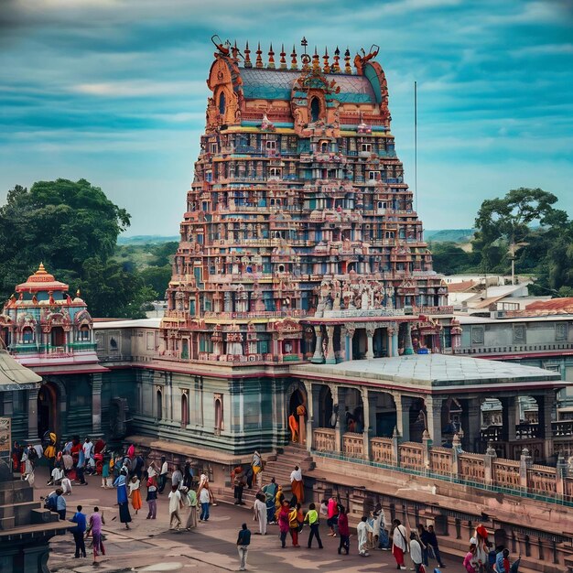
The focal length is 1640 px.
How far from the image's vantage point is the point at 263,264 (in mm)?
52812

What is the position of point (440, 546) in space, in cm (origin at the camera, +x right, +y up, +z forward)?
(389, -657, 4138)

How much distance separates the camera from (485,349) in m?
58.0

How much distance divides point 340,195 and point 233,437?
357 inches

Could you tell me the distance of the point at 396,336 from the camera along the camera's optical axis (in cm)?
5138

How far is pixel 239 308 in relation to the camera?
52062 mm

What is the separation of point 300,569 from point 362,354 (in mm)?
12943

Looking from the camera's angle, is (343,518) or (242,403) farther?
(242,403)

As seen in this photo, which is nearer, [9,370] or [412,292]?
[9,370]

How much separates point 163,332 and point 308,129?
8.48 m

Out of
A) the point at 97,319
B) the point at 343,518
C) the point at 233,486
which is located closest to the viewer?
the point at 343,518

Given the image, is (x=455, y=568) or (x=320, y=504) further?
(x=320, y=504)

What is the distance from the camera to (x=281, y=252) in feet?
173

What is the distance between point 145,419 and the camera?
186 feet

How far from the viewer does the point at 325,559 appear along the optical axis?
40.8 m

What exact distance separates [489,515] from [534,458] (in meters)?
5.67

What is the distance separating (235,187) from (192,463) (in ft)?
29.7

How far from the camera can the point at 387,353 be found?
51531mm

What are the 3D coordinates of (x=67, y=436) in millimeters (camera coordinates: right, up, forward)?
(-7565, -5164, 56562)

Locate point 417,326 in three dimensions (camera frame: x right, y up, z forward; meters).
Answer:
(4.37, -1.33, 54.56)

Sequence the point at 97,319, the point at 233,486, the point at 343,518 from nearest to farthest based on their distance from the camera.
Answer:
1. the point at 343,518
2. the point at 233,486
3. the point at 97,319

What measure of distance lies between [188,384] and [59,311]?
6.09 metres

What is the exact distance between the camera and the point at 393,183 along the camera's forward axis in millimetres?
56219
